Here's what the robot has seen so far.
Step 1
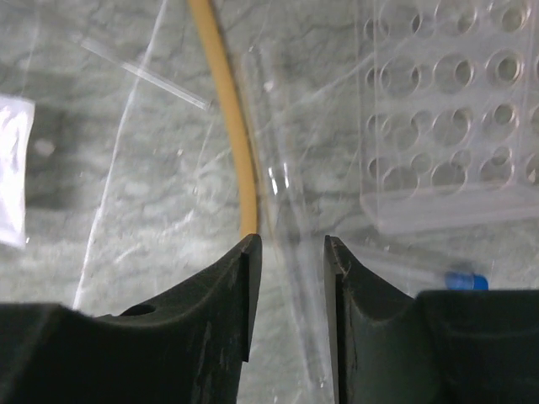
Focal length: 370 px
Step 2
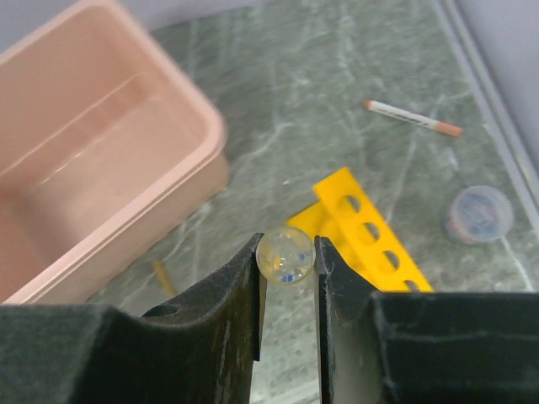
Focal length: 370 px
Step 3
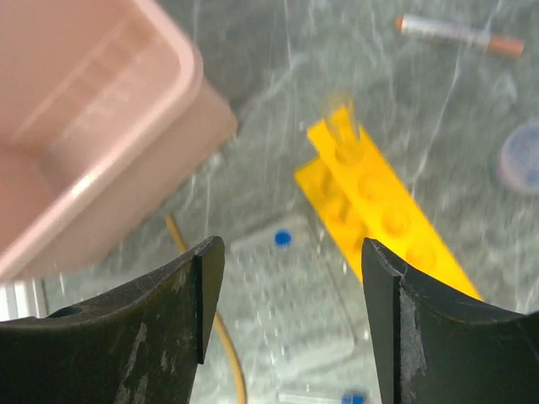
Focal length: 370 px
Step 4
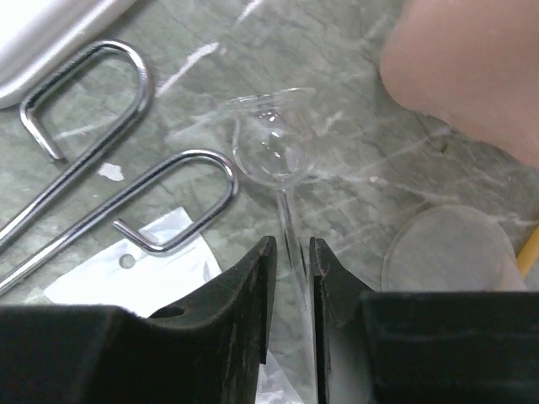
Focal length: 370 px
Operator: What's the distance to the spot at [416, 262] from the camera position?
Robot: approximately 16.1 cm
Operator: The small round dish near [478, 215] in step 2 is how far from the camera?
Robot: approximately 36.9 cm
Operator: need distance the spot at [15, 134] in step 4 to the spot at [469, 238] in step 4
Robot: approximately 19.1 cm
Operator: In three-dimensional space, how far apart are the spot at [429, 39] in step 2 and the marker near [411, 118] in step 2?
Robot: approximately 12.7 cm
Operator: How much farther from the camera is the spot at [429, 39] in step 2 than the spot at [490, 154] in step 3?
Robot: 14.9 cm
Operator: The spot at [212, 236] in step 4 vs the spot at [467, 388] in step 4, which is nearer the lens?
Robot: the spot at [467, 388] in step 4
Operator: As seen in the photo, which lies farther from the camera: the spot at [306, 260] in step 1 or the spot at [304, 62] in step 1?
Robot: the spot at [306, 260] in step 1
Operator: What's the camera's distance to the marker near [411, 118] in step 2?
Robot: approximately 44.1 cm
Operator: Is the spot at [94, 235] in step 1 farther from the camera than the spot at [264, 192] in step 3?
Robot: no
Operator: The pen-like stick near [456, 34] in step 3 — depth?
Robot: approximately 34.0 cm
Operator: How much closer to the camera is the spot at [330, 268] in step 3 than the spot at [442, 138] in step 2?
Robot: 7.6 cm
